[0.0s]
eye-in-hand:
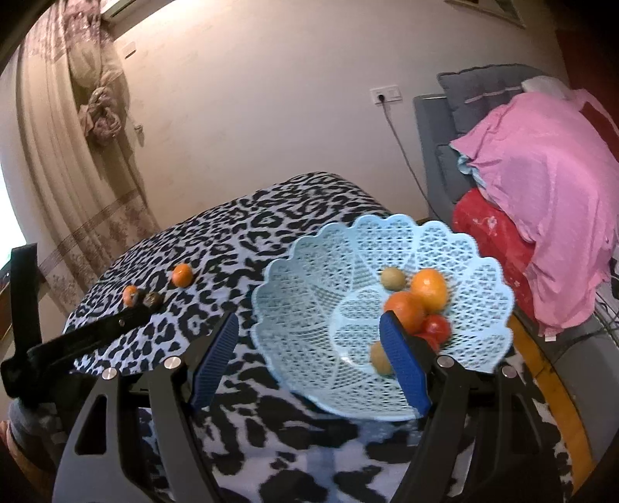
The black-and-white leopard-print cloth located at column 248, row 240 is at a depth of 0.413 m.
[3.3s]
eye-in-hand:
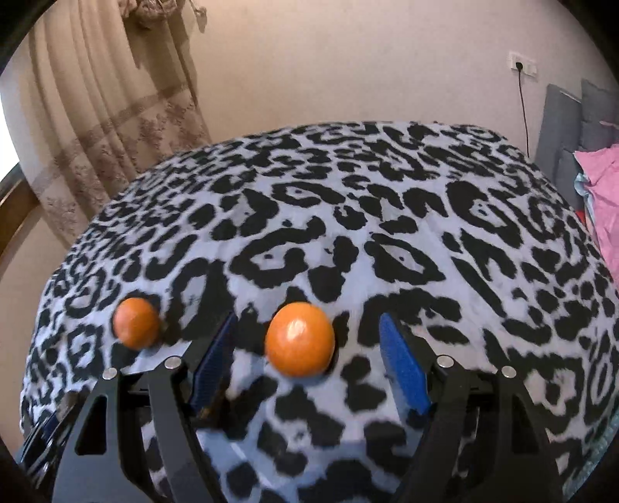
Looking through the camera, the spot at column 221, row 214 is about 0.224 m away.
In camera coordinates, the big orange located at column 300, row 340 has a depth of 0.111 m.
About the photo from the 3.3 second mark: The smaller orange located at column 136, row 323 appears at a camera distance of 0.133 m.
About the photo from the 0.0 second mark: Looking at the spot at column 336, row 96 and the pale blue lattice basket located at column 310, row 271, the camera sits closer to the pale blue lattice basket located at column 310, row 271.
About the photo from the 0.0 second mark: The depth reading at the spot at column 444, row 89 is 0.890 m.
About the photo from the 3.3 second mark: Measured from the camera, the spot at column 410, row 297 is 0.139 m away.
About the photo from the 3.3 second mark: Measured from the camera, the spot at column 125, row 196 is 0.326 m away.
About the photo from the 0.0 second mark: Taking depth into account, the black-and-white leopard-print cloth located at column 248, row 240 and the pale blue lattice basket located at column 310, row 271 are 0.196 m apart.
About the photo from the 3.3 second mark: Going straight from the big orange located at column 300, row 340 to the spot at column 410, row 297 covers 0.076 m.
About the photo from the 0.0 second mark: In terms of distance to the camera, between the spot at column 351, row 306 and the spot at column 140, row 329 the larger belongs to the spot at column 140, row 329.
